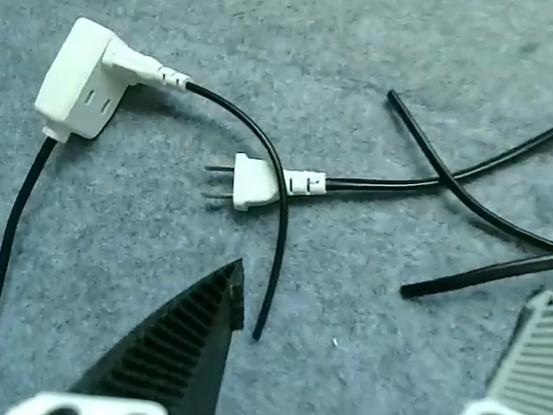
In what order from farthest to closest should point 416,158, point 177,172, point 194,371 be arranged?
point 177,172 > point 416,158 > point 194,371

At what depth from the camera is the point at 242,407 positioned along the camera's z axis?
0.590 feet

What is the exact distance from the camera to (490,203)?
176mm

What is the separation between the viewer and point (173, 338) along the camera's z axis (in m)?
0.096

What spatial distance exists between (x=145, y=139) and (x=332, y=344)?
12.9 centimetres

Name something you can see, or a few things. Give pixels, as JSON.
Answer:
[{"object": "black cord", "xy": [282, 223]}]

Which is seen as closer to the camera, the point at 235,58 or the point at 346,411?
the point at 346,411

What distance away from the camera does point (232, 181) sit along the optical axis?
199 millimetres

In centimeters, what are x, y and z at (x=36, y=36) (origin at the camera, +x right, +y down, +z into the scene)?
(-13.1, -9.3, 23.8)

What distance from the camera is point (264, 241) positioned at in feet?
0.627

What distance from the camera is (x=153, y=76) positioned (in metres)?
0.195

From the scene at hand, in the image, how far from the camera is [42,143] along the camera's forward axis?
0.734ft

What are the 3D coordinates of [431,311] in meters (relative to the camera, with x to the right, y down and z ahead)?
(0.060, 0.041, 0.172)

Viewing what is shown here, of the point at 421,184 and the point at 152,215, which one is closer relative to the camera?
the point at 421,184

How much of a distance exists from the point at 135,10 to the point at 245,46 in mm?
66

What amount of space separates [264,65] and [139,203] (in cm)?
8.8

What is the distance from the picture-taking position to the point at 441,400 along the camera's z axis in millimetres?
165

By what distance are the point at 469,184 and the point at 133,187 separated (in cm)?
14.9
